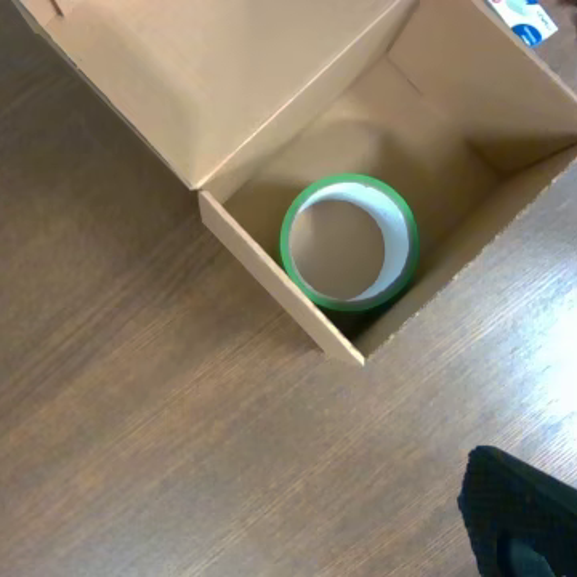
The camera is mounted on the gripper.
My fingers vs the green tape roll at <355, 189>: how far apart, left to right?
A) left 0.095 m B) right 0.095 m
B)
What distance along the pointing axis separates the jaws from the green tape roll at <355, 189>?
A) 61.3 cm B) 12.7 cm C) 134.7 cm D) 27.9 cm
D)
